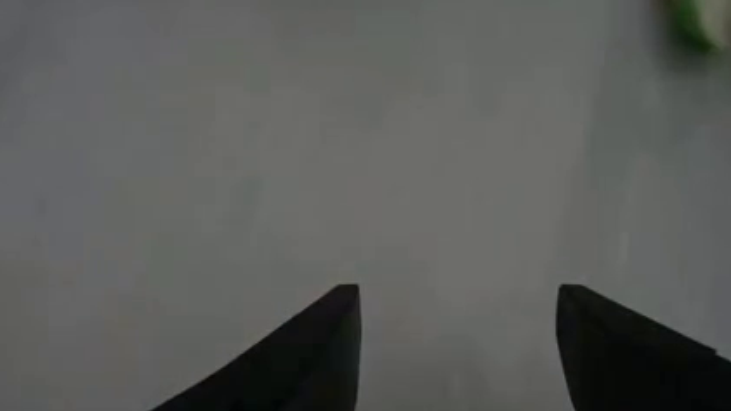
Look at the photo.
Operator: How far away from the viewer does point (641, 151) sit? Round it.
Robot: 21 centimetres.
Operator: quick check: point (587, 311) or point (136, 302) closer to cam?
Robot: Point (587, 311).
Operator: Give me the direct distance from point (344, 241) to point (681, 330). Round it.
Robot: 12 centimetres.
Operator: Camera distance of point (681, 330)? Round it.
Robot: 19 centimetres.
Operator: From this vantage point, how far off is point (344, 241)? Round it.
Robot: 20 centimetres.
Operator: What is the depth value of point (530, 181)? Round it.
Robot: 21 centimetres.
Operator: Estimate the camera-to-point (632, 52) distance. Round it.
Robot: 22 centimetres.
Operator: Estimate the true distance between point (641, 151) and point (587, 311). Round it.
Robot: 15 centimetres.
